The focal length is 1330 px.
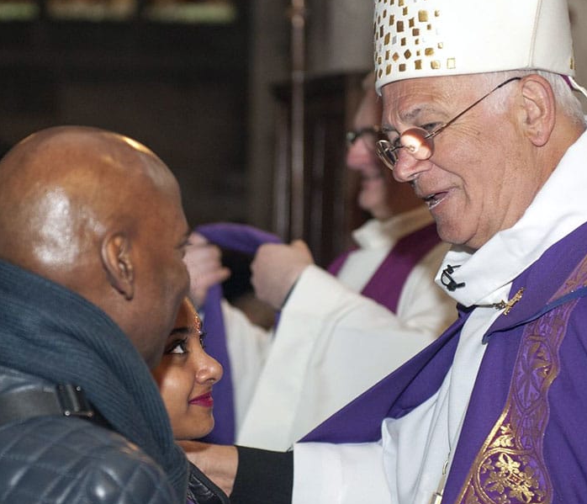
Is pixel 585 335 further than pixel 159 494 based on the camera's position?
Yes

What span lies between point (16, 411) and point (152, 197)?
29 cm

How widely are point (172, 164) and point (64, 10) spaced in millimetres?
1678

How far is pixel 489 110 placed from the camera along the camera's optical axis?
2608 mm

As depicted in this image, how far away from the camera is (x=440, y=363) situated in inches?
108

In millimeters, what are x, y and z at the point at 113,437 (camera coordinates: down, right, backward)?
(204, -197, -1473)

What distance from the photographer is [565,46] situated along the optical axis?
107 inches

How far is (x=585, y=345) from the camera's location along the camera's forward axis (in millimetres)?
2276

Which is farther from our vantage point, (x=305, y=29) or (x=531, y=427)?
(x=305, y=29)

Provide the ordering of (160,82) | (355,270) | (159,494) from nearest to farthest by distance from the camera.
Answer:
1. (159,494)
2. (355,270)
3. (160,82)

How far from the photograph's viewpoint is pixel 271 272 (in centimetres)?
406

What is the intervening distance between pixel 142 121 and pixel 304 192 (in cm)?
492

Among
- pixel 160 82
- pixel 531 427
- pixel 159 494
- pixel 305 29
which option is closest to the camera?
pixel 159 494

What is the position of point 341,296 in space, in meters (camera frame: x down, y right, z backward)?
(0.13, 0.14, -3.94)

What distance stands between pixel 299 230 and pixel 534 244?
13.5ft

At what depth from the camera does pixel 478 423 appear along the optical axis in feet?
7.65

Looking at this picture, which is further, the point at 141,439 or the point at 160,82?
the point at 160,82

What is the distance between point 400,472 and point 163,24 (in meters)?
9.04

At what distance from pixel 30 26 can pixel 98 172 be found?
33.4ft

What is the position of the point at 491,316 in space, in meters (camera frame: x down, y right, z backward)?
(0.13, 0.39, -2.66)

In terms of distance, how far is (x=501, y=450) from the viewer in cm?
227

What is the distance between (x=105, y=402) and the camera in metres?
1.52

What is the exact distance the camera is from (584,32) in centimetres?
524
